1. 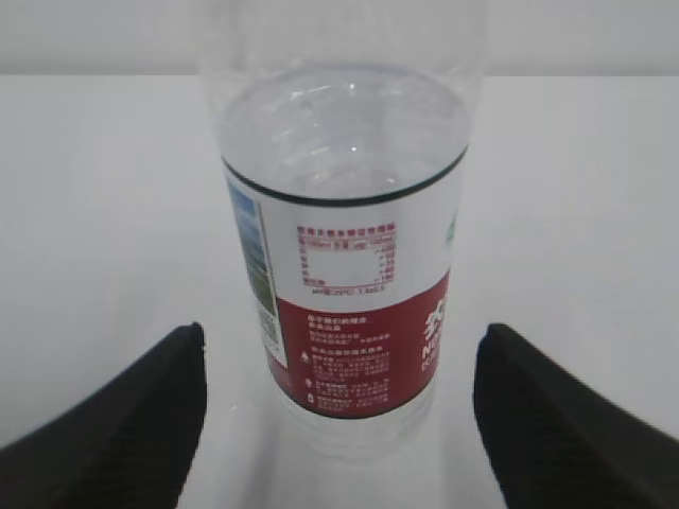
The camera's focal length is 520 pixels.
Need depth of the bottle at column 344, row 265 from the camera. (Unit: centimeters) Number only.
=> 12.4
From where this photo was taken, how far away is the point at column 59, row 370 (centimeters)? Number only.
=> 22.7
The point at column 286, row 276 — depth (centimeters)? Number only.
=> 13.0
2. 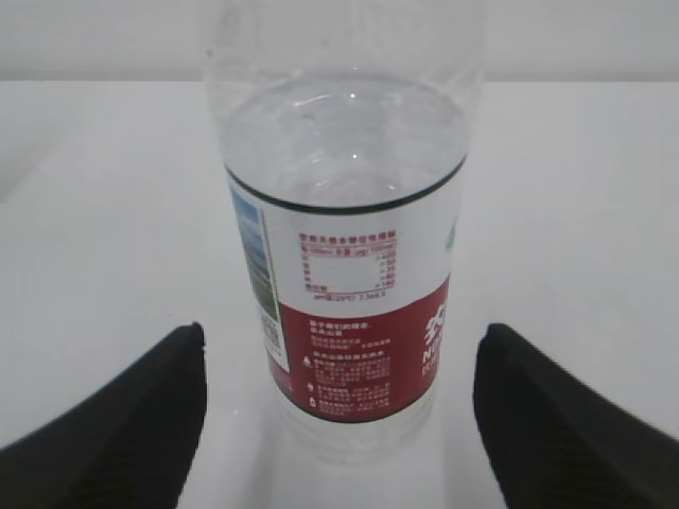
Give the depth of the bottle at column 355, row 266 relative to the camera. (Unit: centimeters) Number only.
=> 12.5
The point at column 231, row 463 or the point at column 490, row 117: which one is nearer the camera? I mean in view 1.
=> point at column 231, row 463
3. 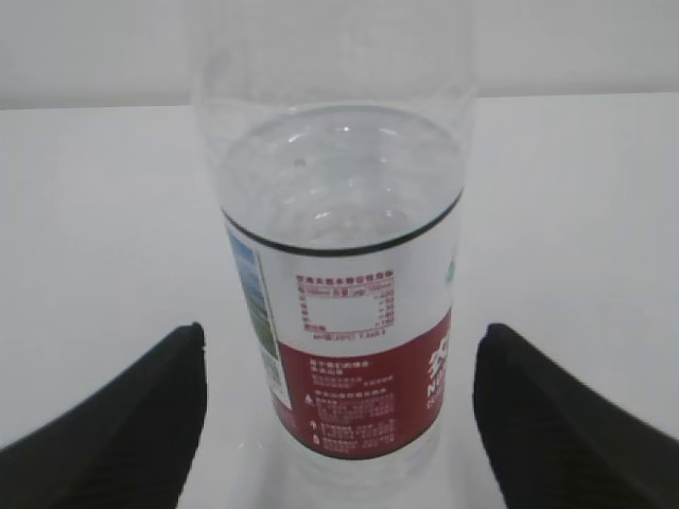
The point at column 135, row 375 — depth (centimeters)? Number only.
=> 9.2
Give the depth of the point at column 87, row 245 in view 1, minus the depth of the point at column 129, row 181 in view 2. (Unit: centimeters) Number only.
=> -4.8
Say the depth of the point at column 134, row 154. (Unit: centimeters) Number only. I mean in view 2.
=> 35.4
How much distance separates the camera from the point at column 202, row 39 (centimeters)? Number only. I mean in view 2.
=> 41.5
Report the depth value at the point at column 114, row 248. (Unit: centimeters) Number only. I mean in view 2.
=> 28.7
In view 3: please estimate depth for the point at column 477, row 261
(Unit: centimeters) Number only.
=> 28.0
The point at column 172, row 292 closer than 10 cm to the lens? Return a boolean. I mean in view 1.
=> false
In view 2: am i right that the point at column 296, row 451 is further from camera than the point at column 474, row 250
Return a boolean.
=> false
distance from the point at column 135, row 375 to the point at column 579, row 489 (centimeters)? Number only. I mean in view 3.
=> 7.3
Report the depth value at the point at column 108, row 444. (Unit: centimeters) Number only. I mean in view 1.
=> 7.4
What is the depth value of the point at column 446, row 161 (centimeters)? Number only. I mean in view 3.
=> 35.1
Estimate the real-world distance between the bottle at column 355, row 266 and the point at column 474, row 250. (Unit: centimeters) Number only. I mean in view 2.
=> 16.6
